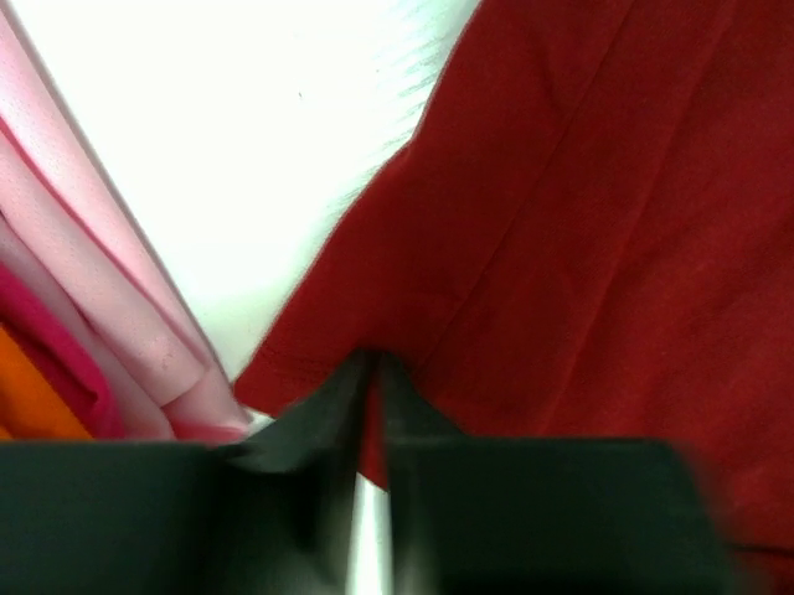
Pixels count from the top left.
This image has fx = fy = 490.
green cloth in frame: False.
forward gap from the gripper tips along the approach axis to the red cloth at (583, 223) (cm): 1.1
